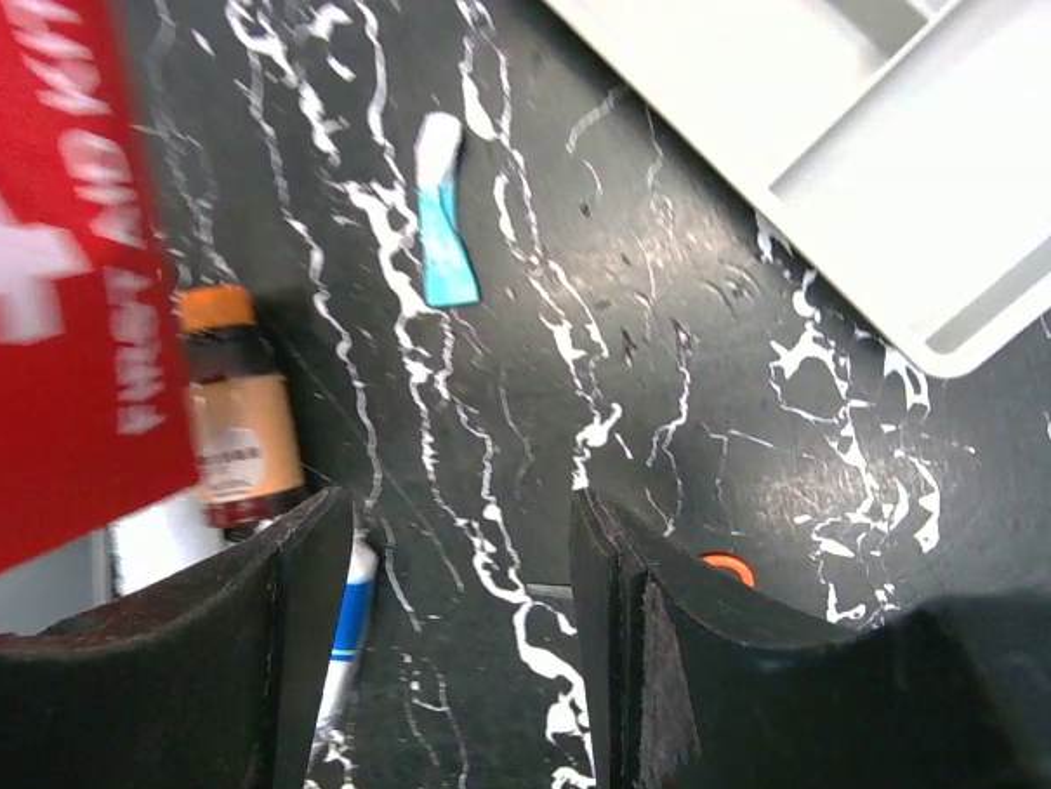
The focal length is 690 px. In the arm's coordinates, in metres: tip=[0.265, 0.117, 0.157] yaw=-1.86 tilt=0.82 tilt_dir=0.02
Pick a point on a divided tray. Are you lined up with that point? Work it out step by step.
Divided tray: pixel (878, 141)
Going straight down, the gripper lands at: (573, 430)
Error right in the picture ≈ 0.108 m
Error up in the picture ≈ 0.107 m
Picture right, in the arm's axes = (cos(yaw), sin(yaw)) = (cos(-1.86), sin(-1.86)) = (-0.285, -0.958)
Picture up, in the arm's axes = (-sin(yaw), cos(yaw)) = (0.958, -0.285)
Move = error right * picture right + error up * picture up = 0.108 * (-0.285, -0.958) + 0.107 * (0.958, -0.285) = (0.072, -0.134) m
Goal = tip + move = (0.265, 0.117) + (0.072, -0.134) = (0.337, -0.017) m
Distance to move = sqrt(0.072^2 + (-0.134)^2) = 0.152 m
Lined up (within 0.02 m)? 0.152 >= 0.02, so no
